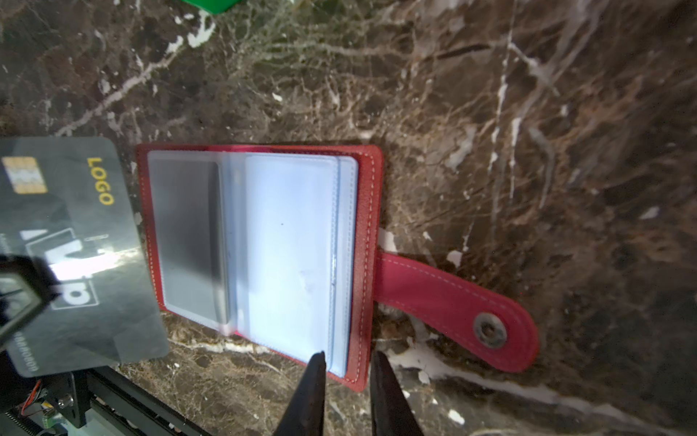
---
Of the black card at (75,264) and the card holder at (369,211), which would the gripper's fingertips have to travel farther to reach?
the black card
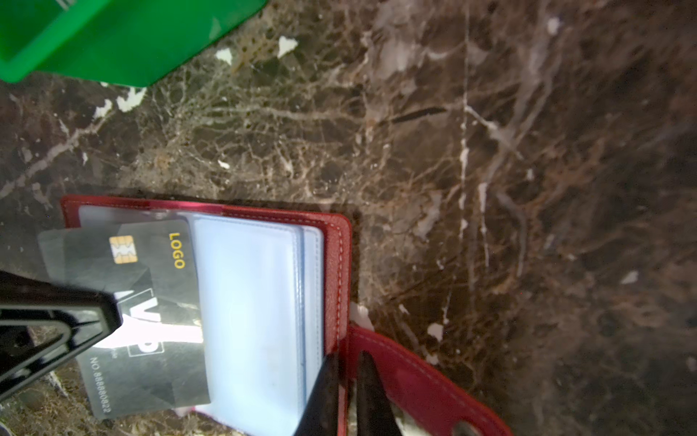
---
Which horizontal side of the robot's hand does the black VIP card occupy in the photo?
left
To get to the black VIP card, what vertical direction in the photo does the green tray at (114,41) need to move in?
down
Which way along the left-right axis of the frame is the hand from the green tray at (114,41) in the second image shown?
right
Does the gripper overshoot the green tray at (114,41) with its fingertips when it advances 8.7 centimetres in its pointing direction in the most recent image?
yes
